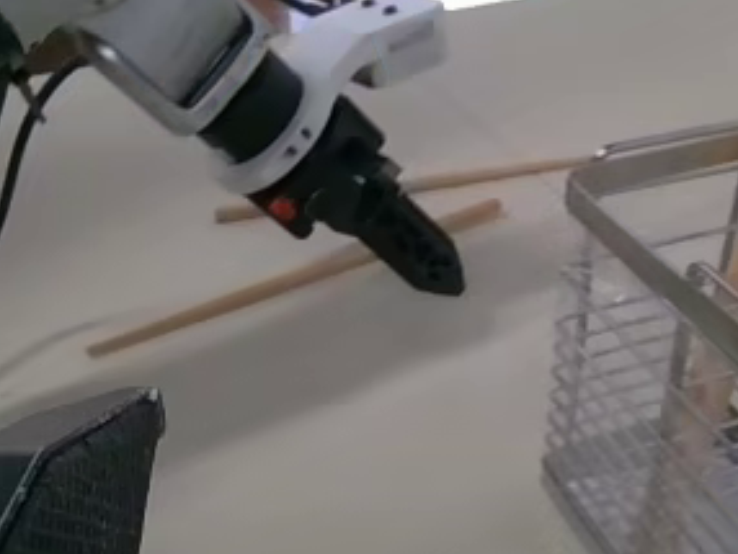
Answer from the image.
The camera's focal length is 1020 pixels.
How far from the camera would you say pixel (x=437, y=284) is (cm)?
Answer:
48.6 centimetres
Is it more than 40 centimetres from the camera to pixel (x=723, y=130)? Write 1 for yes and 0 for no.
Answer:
0
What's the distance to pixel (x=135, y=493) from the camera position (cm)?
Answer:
9.2 centimetres
